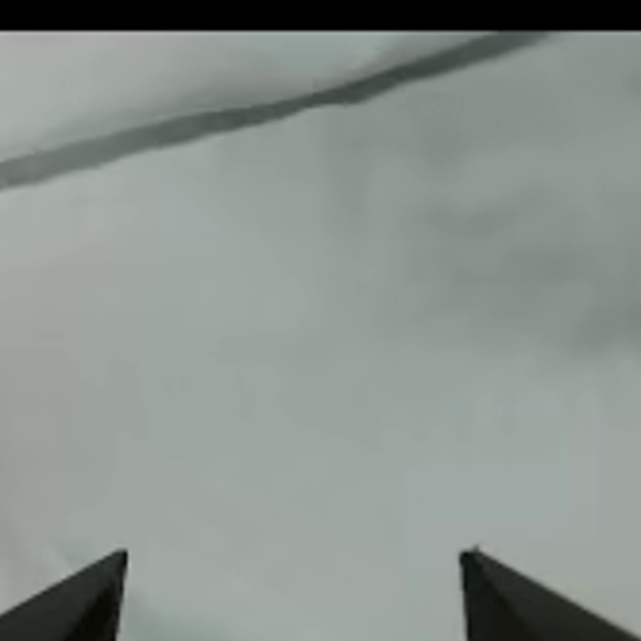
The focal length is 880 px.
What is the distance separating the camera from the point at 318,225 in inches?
10.14

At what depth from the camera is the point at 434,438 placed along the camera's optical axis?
249 mm

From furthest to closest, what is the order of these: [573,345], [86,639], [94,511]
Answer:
[94,511]
[573,345]
[86,639]

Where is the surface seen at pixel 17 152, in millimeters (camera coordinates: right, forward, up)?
(-108, 319, 60)

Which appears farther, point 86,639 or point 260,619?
point 260,619

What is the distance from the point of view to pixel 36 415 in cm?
34.3

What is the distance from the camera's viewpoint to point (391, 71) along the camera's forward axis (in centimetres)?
23.7

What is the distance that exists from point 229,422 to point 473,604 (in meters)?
0.126

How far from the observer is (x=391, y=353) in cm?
25.2

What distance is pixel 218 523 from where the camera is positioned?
30.1cm

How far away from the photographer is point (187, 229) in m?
0.284

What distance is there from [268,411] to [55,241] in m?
0.104

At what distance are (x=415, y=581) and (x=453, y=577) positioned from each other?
13 mm

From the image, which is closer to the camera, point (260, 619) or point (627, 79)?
point (627, 79)

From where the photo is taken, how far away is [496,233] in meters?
0.230

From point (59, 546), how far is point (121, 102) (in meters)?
0.179

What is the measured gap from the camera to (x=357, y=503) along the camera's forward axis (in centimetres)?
26.8

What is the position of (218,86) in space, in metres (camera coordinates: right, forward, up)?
(-0.030, 0.268, 0.069)

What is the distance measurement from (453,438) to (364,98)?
95 millimetres

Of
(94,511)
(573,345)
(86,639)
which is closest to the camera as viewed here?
(86,639)

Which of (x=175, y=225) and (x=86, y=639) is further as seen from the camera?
(x=175, y=225)

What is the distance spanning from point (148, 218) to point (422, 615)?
0.153 metres

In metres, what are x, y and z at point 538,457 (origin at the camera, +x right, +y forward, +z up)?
(0.058, 0.234, -0.036)
